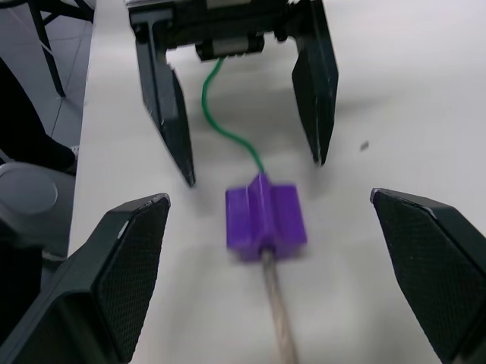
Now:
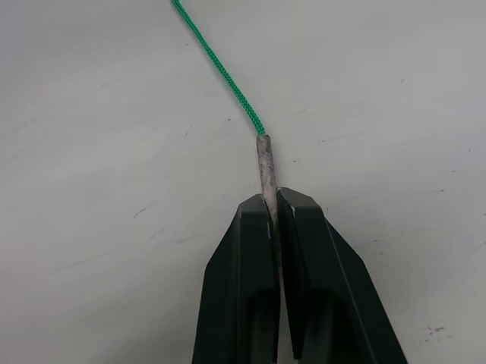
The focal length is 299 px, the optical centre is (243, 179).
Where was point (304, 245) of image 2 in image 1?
on the gripper
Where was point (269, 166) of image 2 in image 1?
moved
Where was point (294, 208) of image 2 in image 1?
on the gripper
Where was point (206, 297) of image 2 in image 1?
on the gripper
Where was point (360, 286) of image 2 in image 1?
on the gripper
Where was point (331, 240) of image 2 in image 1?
on the gripper
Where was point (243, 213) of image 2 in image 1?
on the gripper
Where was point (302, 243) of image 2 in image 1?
on the gripper
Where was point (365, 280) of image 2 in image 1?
on the gripper
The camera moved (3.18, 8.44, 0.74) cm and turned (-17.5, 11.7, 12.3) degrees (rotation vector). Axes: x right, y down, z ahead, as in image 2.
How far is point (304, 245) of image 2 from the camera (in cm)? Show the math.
Same point in image 1: it moves with the camera, so can't triangulate
Estimated depth ≈ 6.7 cm
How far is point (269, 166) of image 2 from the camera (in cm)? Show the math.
Same point in image 1: it moved, so can't triangulate
Estimated depth ≈ 10.3 cm
